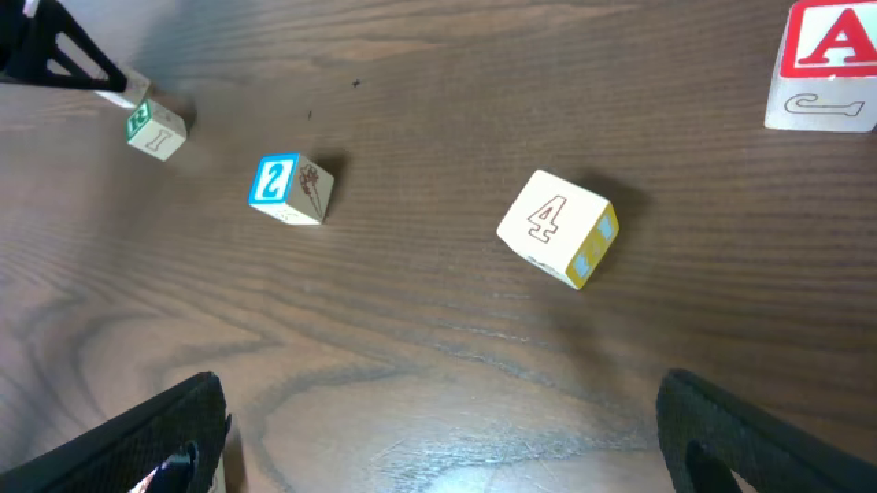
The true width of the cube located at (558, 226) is 3.9 cm.
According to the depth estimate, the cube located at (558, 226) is 15.6 cm from the camera.
